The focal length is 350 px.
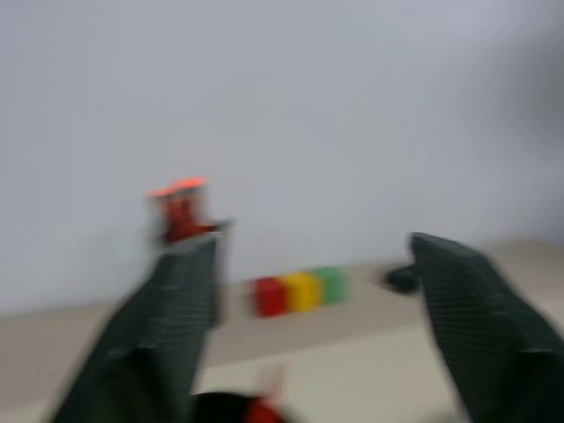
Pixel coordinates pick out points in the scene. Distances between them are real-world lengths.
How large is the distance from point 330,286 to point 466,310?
1.354 feet

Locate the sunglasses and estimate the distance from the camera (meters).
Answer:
[401, 278], 0.505 meters

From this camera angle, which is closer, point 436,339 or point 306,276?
point 436,339

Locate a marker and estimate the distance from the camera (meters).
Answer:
[262, 407], 0.165 meters

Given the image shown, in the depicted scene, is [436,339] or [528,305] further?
[436,339]

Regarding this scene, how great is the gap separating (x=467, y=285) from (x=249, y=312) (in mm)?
413

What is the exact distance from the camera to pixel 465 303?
0.072 m

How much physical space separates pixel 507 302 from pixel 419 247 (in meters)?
0.037

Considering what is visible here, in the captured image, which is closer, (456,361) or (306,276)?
(456,361)

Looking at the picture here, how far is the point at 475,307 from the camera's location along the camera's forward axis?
0.226ft

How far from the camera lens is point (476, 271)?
72mm

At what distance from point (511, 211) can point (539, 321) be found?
86.3 centimetres

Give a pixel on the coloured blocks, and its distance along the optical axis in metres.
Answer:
[300, 290], 0.457 metres

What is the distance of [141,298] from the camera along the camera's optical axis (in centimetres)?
6.6

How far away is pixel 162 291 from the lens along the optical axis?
0.220ft

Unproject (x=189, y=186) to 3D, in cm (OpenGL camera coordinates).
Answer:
(-11.0, 3.2, -41.1)

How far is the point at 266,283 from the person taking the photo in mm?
458

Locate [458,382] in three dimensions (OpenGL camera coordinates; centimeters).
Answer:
(3.9, -3.8, -7.7)

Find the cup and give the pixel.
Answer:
[225, 409]

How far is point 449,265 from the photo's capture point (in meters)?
0.080

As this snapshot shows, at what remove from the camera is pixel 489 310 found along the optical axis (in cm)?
6.5
